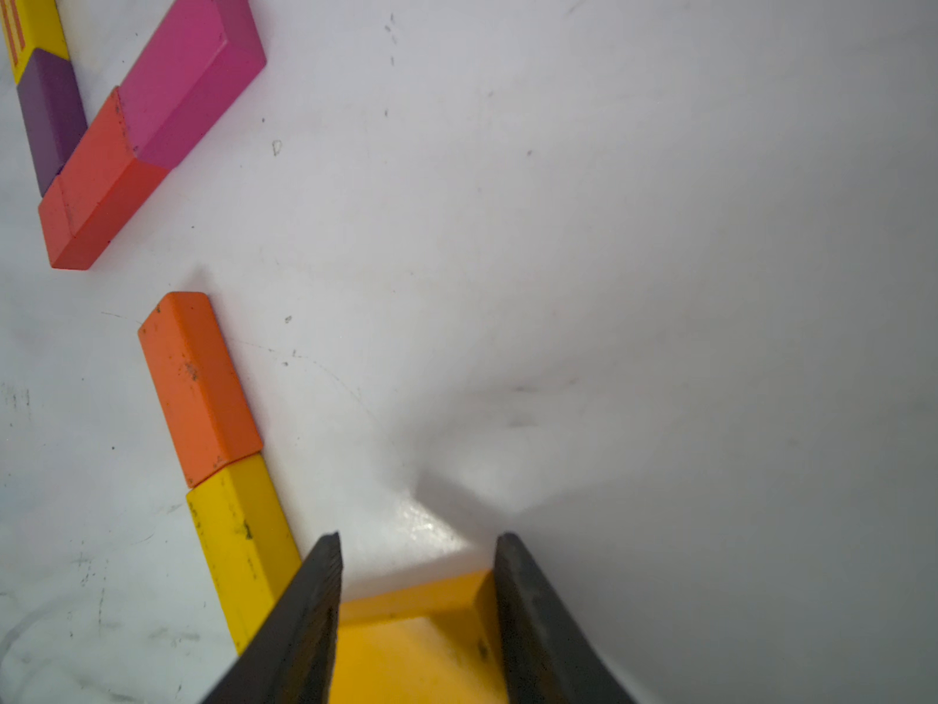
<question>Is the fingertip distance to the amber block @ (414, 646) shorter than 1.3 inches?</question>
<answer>Yes</answer>
